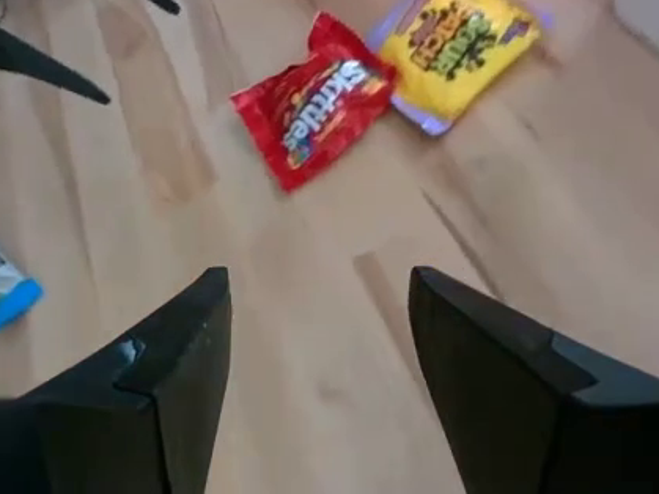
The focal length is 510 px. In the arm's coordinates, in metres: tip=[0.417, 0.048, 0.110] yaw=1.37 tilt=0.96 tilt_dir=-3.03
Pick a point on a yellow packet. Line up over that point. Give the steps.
Yellow packet: at (456, 32)
Spot straight below the gripper: (427, 391)
Error right in the picture ~ 0.040 m
Error up in the picture ~ 0.161 m
Picture right, in the arm's axes = (cos(yaw), sin(yaw)) = (cos(1.37), sin(1.37)) = (0.199, 0.980)
Picture up, in the arm's axes = (-sin(yaw), cos(yaw)) = (-0.980, 0.199)
Move = error right * picture right + error up * picture up = 0.040 * (0.199, 0.980) + 0.161 * (-0.980, 0.199) = (-0.150, 0.071) m
Goal = tip + move = (0.417, 0.048) + (-0.150, 0.071) = (0.267, 0.119) m
Length of the move = sqrt((-0.150)**2 + 0.071**2) = 0.166 m
Lined up to begin with (within 0.02 m)? 0.166 >= 0.02, so no
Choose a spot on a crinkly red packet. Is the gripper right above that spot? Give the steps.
Crinkly red packet: at (310, 109)
Spot straight below the gripper: (427, 391)
Error right in the picture ~ -0.036 m
Error up in the picture ~ 0.137 m
Picture right, in the arm's axes = (cos(yaw), sin(yaw)) = (cos(1.37), sin(1.37)) = (0.199, 0.980)
Picture up, in the arm's axes = (-sin(yaw), cos(yaw)) = (-0.980, 0.199)
Move = error right * picture right + error up * picture up = -0.036 * (0.199, 0.980) + 0.137 * (-0.980, 0.199) = (-0.141, -0.008) m
Goal = tip + move = (0.417, 0.048) + (-0.141, -0.008) = (0.276, 0.040) m
Length of the move = sqrt((-0.141)**2 + (-0.008)**2) = 0.141 m
Lined up (within 0.02 m)? 0.141 >= 0.02, so no
